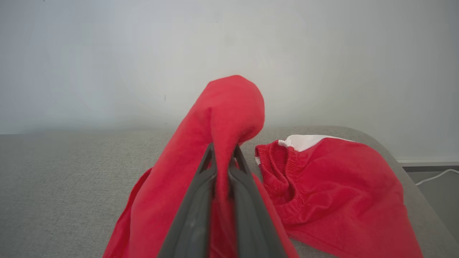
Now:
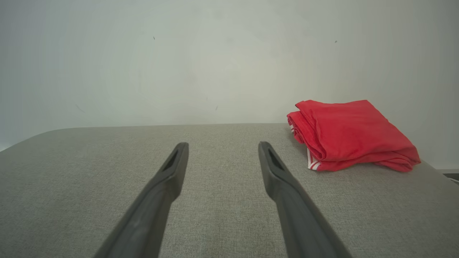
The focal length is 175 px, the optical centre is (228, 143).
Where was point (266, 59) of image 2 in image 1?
[223, 9]
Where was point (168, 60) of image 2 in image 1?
[63, 16]
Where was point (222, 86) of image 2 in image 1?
[159, 57]
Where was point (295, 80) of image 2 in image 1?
[274, 48]
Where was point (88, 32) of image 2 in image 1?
out of view
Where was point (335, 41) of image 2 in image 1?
out of view
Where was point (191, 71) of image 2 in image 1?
[103, 32]
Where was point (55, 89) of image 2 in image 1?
out of view
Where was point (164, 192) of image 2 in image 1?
on the gripper
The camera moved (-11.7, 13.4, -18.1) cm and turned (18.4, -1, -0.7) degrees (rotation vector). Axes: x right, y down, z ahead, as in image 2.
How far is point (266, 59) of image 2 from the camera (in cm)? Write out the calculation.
Same point in image 1: (223, 9)
Lens distortion: small
With the camera's turn undone = (223, 9) rotated by (-18.4, 1, 0.7) degrees = (228, 83)
Parallax in x = 228 − 266 = -38 px
Pixels from centre = 228 − 228 = 0 px
Depth = (focal length × move right − pixels from centre × move ahead) ÷ parallax = (175 × (-11.7) − 0 × (-18.1)) ÷ (-38) = (-2047.5 − 0) ÷ (-38) = -2047.5 ÷ (-38) = 53.9 cm
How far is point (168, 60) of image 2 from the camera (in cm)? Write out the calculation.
Same point in image 1: (63, 16)
Lens distortion: too large to triangulate
Estimated depth ≈ 57.0 cm
